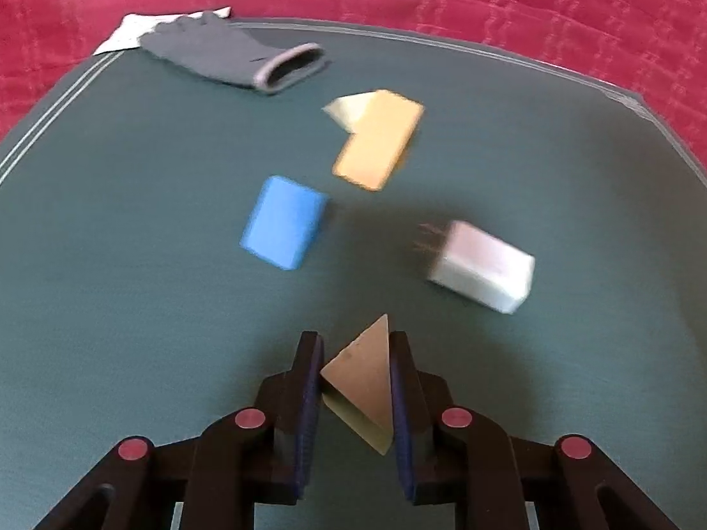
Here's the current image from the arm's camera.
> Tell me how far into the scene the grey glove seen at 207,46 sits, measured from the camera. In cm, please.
In camera coordinates, the grey glove seen at 207,46 has a depth of 31.3 cm.
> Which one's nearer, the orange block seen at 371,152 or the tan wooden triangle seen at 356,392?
Between the orange block seen at 371,152 and the tan wooden triangle seen at 356,392, the lens is nearest to the tan wooden triangle.
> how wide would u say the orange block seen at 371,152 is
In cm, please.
For the orange block seen at 371,152, the width is 3.1 cm.
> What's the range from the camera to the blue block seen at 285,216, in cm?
Measured from the camera, the blue block seen at 285,216 is 18.3 cm away.
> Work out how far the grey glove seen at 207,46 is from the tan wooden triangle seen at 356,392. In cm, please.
A straight line from the grey glove seen at 207,46 to the tan wooden triangle seen at 356,392 would be 33.4 cm long.
